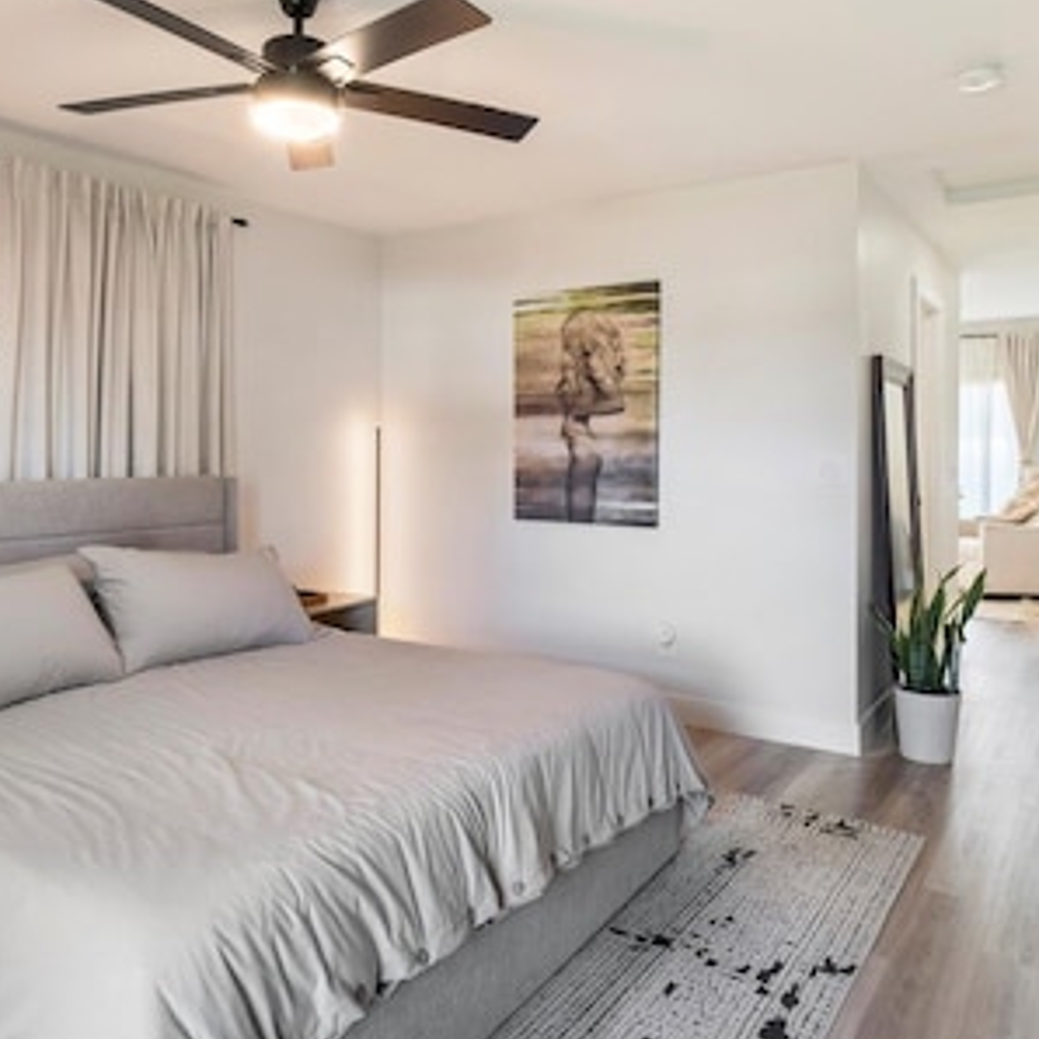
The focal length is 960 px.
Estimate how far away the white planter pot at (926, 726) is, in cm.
390.8
